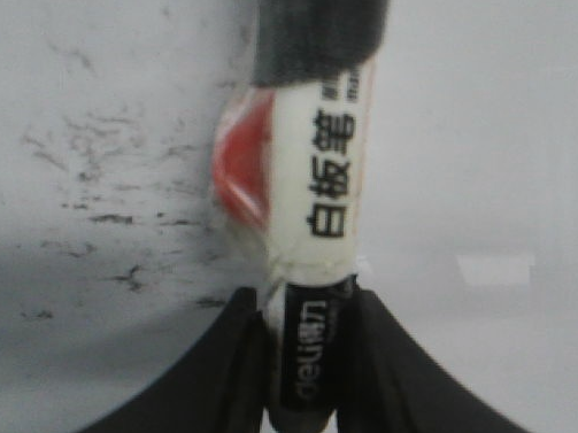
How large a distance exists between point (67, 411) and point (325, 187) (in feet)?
0.333

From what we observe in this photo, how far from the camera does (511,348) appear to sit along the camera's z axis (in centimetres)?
14.8

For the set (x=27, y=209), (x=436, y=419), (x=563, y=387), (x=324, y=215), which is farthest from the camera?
(x=563, y=387)

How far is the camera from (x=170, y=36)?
102mm

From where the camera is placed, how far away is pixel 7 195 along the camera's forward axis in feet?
0.388

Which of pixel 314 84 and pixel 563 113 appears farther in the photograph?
pixel 563 113

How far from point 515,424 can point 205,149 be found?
7.4cm

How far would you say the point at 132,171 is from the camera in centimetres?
11.6

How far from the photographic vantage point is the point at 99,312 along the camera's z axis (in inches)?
5.32

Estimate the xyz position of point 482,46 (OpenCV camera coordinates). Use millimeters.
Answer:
(39, -34, 113)

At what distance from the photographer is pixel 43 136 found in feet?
0.366

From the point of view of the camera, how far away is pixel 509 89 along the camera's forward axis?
0.117 metres

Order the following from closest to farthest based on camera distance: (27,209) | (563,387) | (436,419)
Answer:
(436,419) → (27,209) → (563,387)

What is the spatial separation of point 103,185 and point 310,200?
1.82 inches

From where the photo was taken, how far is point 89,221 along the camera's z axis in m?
0.122

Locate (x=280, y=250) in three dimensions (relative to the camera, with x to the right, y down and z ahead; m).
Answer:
(-0.001, 0.006, 0.103)

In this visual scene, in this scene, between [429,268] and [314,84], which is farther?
[429,268]

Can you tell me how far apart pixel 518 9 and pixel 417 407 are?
0.080m

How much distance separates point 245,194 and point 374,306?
33 millimetres

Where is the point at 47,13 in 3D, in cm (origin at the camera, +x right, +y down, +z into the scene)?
(-4.2, -3.5, 10.0)

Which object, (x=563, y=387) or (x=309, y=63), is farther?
(x=563, y=387)

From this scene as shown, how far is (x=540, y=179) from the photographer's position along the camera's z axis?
0.126 m

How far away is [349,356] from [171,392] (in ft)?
0.130
